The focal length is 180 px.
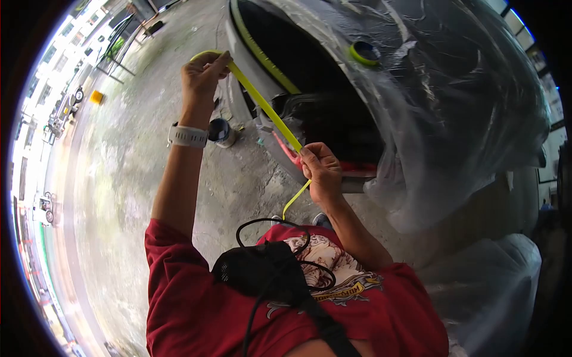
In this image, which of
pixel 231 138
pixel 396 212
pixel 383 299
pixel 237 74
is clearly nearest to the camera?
pixel 383 299

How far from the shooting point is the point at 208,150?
1.546m

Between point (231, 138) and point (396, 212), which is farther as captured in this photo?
point (231, 138)

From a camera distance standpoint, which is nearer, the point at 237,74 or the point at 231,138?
the point at 237,74

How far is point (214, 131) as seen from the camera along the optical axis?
1343 millimetres

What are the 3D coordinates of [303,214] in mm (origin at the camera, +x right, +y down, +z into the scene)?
(95, 231, 1458)

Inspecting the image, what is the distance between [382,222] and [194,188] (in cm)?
155.2

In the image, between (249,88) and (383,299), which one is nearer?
(383,299)

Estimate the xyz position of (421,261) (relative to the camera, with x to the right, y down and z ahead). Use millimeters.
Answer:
(1121, 660, 1192)

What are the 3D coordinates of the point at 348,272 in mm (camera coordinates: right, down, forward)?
(106, 162, 301)

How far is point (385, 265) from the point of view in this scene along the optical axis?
35.1 centimetres

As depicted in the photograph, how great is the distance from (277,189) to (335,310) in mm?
1303

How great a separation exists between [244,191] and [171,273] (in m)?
1.321

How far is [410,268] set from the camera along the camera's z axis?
310 millimetres

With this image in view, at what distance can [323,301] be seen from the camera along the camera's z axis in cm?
22.6

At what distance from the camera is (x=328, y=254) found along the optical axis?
13.63 inches

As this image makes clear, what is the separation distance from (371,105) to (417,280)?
40.3cm

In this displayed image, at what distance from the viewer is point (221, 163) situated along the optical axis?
1.516 m

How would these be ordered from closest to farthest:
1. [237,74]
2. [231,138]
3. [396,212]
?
[237,74] < [396,212] < [231,138]

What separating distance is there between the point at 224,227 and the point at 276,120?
4.416 feet

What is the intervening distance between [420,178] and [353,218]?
1.587 feet

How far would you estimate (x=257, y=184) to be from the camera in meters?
1.498

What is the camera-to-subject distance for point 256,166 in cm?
150.7
